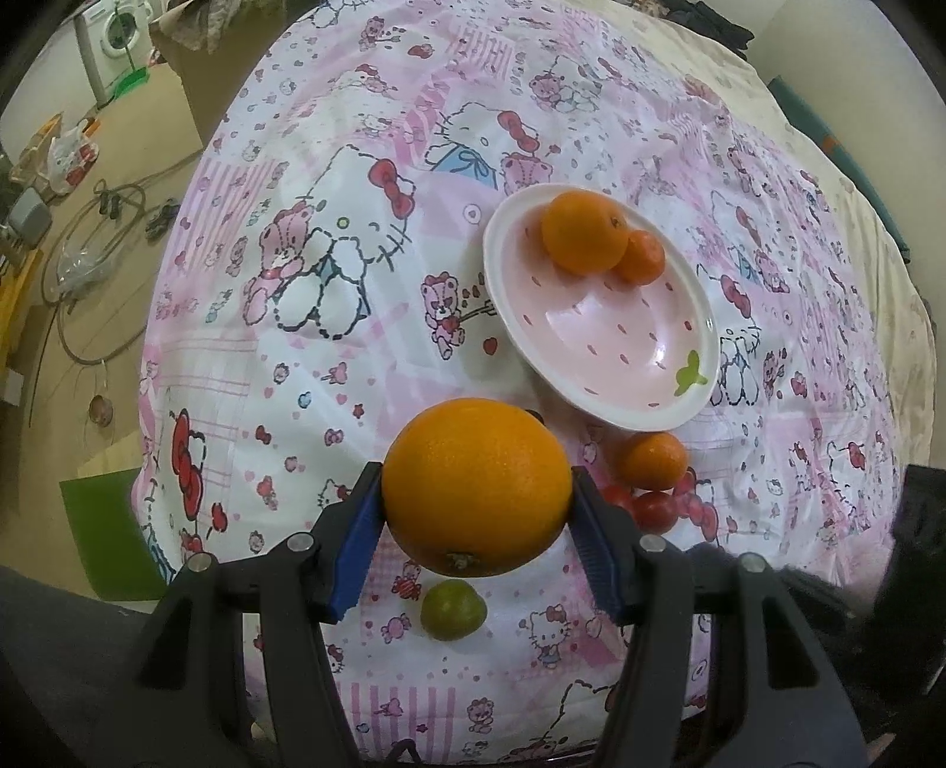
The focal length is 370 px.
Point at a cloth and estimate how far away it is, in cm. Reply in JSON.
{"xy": [349, 182], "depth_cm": 19.2}
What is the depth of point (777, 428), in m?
0.264
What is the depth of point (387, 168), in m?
0.209
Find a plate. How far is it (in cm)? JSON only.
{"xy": [632, 355], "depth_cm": 24.4}
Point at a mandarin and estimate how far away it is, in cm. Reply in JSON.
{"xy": [474, 478], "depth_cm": 9.0}
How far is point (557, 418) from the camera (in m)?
0.211
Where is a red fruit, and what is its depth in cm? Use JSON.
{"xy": [655, 510], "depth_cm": 19.1}
